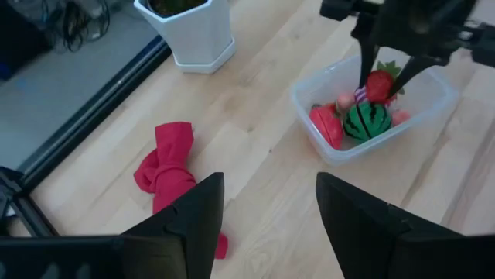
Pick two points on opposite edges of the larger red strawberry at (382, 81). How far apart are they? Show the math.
Physical size ≈ 4.8 cm
Endpoints: (379, 102), (385, 63)
Apparent size = √((385 - 379)² + (102 - 63)²) = 39 px
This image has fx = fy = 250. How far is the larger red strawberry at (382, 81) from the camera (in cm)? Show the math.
Depth = focal length · physical size / apparent size = 250 · 4.8 / 39 = 30.8 cm
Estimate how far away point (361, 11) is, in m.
0.261
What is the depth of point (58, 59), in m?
1.948
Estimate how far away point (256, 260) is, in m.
0.331
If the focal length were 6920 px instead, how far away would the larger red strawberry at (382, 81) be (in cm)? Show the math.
Depth = focal length · physical size / apparent size = 6920 · 4.8 / 39 = 851.7 cm
